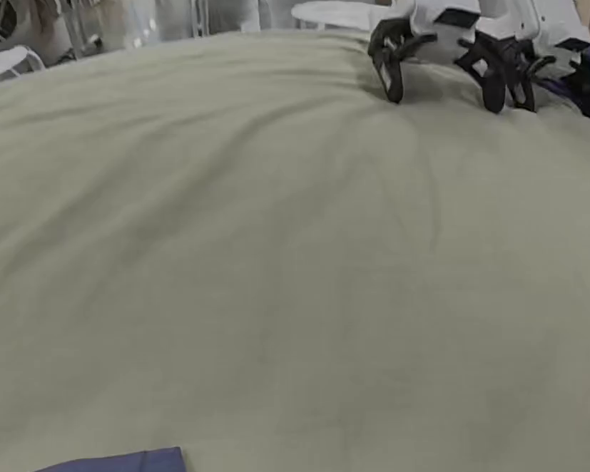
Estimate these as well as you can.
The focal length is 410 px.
<question>In three-dimensional space, how far apart are the surface at (377, 187) and the surface at (199, 60) in inches?</question>
<answer>13.7 inches.</answer>
<question>In three-dimensional space, how far apart are the surface at (497, 366) and the surface at (128, 125) in inches?</question>
<answer>13.9 inches.</answer>
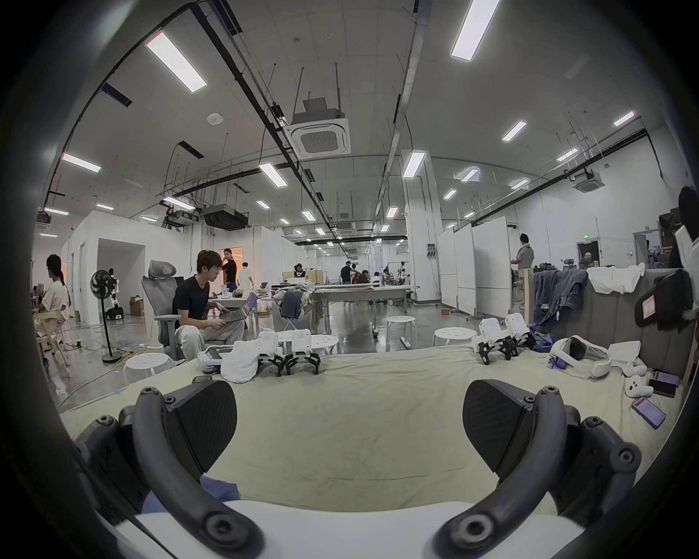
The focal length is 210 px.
<question>In three-dimensional space, how far apart are the surface at (454, 188) and the surface at (207, 289) in inches?</question>
<answer>317.2 inches.</answer>
<question>In three-dimensional space, how far apart are the surface at (486, 289) and the surface at (419, 269) in inches?</question>
<answer>106.8 inches.</answer>
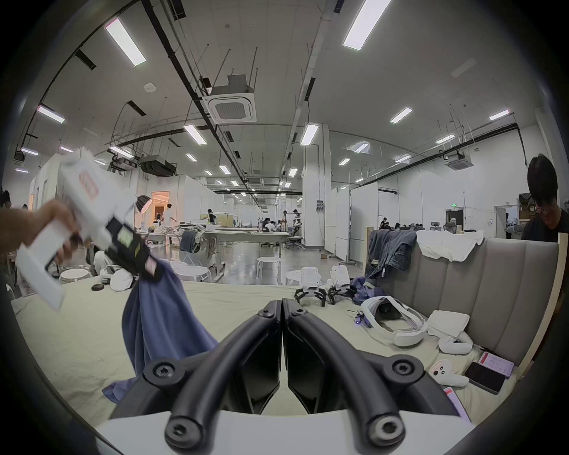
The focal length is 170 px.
<question>In three-dimensional space, how far apart are the surface at (264, 180) and the surface at (333, 227) in inches?</question>
<answer>174.4 inches.</answer>
<question>In three-dimensional space, how far apart are the surface at (310, 100) and the surface at (317, 215) in inches?</question>
<answer>163.2 inches.</answer>
